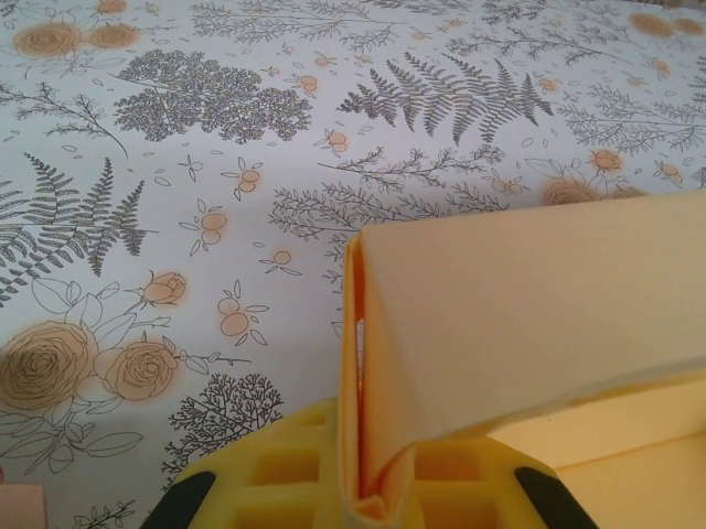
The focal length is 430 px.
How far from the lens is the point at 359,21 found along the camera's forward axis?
34.5cm

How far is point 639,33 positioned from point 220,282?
1.404 ft

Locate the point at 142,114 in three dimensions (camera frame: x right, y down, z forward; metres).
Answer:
(-0.133, -0.094, 0.265)

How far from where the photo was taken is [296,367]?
19.3 centimetres

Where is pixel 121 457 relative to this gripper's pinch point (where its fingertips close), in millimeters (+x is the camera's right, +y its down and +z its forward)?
(-94, 41, 73)

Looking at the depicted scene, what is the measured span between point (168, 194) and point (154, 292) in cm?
6.1

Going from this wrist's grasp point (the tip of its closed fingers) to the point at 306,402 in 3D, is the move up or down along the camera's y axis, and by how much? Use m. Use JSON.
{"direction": "down", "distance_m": 0.025}

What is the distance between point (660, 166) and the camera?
0.962ft

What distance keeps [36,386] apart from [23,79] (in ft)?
0.68

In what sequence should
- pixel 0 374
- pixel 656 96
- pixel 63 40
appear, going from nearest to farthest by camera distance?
pixel 0 374 → pixel 63 40 → pixel 656 96

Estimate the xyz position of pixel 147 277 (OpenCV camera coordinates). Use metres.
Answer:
(-0.102, 0.006, 0.208)

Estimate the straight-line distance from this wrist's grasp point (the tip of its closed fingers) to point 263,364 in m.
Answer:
0.11

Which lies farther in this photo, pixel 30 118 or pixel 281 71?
pixel 281 71

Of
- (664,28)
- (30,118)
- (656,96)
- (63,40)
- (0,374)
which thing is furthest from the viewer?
(664,28)

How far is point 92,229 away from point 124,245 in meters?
0.02

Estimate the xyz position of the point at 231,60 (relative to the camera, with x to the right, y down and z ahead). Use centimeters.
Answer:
(-8.9, -14.5, 30.1)

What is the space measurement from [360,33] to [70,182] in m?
0.23

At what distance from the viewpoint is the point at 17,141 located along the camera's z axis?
0.24 metres

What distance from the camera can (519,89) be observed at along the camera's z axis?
321 millimetres

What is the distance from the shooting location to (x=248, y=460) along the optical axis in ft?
0.22

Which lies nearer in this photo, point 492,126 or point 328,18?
point 492,126

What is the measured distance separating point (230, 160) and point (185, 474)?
21.7 cm

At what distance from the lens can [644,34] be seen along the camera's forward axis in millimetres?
386

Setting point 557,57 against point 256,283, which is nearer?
point 256,283

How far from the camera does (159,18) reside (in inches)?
12.54

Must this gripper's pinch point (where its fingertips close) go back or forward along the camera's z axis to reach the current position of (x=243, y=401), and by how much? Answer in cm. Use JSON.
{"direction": "forward", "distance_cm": 8.9}

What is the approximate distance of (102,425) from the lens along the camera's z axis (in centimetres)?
17.2
